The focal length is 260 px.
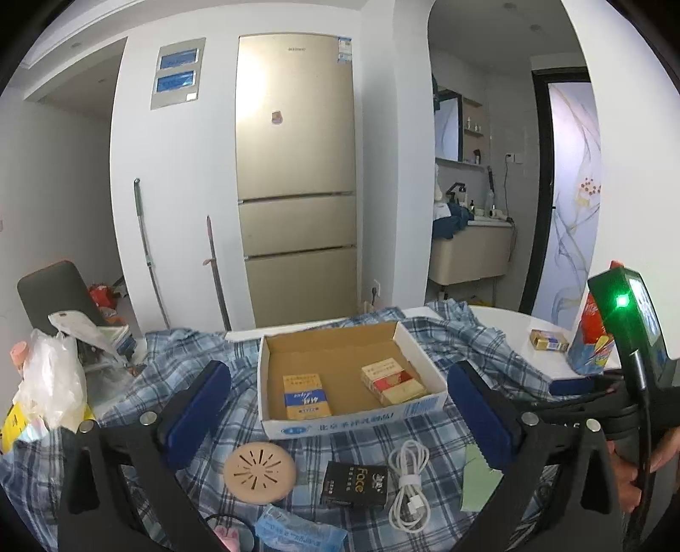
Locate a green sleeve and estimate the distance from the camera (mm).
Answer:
(478, 484), 192 mm

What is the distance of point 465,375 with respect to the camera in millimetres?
89

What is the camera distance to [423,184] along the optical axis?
1305 millimetres

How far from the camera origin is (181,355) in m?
0.384

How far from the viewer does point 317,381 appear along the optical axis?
35.1cm

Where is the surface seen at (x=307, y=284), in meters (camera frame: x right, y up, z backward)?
(-0.154, 0.012, -1.233)

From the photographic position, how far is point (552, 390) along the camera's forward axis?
193 millimetres

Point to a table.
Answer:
(502, 316)

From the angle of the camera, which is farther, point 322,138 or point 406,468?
point 322,138

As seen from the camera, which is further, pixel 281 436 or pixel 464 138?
pixel 464 138

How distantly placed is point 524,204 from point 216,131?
226.4 cm

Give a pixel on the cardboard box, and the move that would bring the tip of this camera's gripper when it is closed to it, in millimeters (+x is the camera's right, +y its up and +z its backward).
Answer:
(349, 425), offset (11, -133, -154)

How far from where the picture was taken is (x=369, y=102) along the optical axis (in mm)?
1346

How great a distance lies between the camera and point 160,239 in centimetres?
136.2

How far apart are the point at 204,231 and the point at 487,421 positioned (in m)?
1.687

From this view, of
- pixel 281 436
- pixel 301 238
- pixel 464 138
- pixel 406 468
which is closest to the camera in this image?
pixel 406 468

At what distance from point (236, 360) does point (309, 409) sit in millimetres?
181

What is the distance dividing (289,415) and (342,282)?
1014 millimetres

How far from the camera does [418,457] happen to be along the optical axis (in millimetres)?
240

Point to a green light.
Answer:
(621, 302)

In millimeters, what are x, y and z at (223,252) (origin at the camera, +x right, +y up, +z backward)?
(-739, 220, -1532)
